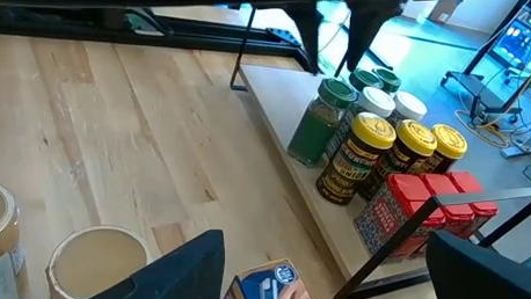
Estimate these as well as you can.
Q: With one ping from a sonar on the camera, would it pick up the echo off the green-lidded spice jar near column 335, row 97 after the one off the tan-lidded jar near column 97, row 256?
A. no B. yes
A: B
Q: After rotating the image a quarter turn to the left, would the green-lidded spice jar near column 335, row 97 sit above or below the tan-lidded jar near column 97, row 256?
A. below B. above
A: B
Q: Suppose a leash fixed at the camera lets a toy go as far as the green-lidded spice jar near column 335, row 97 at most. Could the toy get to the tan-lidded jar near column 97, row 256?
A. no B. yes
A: B
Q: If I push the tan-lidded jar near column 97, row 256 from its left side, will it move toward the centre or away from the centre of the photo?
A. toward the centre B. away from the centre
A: A
